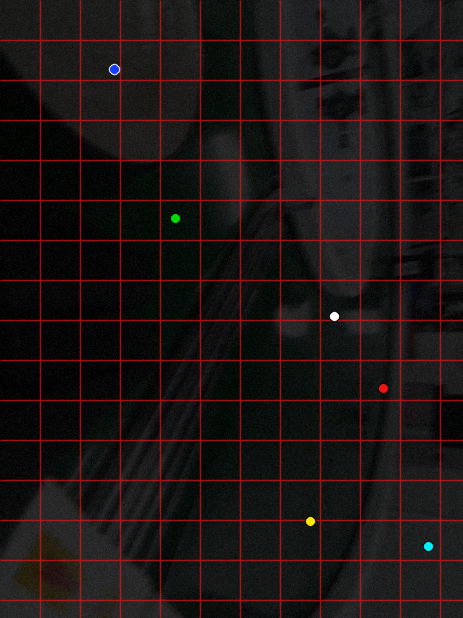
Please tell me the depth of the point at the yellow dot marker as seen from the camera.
From the viewpoint of this photo, the point at the yellow dot marker is 72.4 cm away.
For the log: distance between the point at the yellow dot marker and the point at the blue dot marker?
The Euclidean distance from the point at the yellow dot marker to the point at the blue dot marker measures 65.7 cm.
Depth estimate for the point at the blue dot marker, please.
The point at the blue dot marker sits 31.8 cm from the camera.
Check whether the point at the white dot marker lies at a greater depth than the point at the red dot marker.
Nope
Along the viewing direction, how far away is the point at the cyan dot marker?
Seen from the camera, the point at the cyan dot marker lies at a depth of 282.5 cm.
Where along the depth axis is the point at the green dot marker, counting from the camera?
The point at the green dot marker has a depth from the camera of 41.8 cm.
